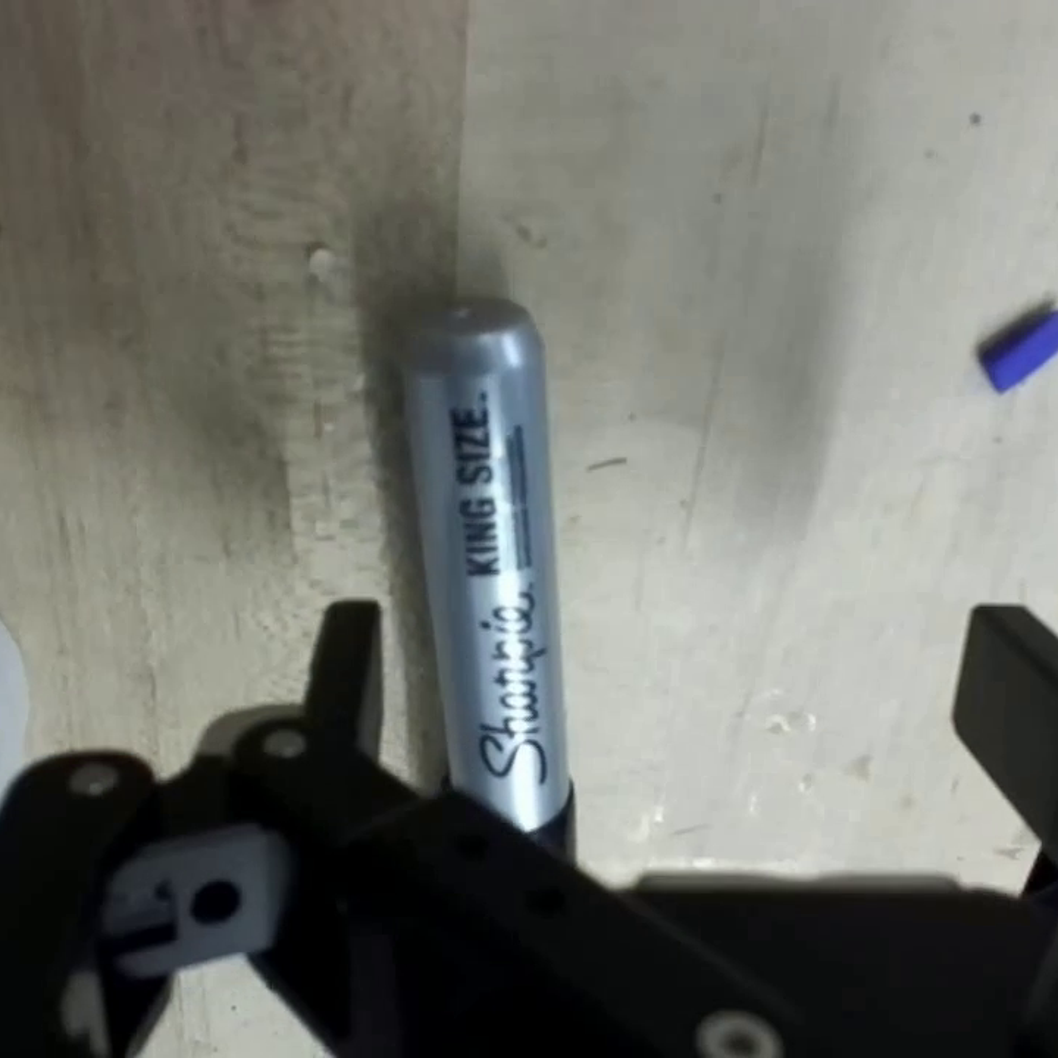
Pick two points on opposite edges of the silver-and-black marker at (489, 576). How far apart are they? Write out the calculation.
Real size ~ 2.0 cm
Edge pixels: (425, 581), (554, 572)
Apparent size = sqrt((554 - 425)**2 + (581 - 572)**2) = 129 px
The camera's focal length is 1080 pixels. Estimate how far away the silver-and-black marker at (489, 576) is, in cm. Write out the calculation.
Distance from the camera = focal length * real size / apparent size = 1080 * 2.0 / 129 = 16.7 cm
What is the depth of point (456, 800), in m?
0.098
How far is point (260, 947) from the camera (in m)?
0.115
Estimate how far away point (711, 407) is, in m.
0.175
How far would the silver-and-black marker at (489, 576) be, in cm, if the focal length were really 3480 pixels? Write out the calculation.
Distance from the camera = focal length * real size / apparent size = 3480 * 2.0 / 129 = 54.0 cm
